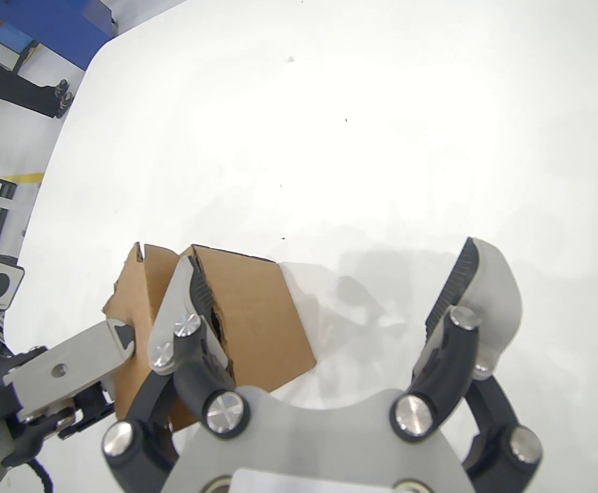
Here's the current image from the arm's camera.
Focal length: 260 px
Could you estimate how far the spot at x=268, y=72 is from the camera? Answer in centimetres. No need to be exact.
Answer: 27 cm
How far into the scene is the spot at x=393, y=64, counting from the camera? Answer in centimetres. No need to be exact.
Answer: 21 cm
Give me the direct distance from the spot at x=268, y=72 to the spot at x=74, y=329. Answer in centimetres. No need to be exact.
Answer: 38 cm
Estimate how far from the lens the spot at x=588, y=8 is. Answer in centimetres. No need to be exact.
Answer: 14 cm
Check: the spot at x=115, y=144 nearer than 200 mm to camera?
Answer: no
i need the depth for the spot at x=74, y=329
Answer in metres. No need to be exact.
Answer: 0.31 m
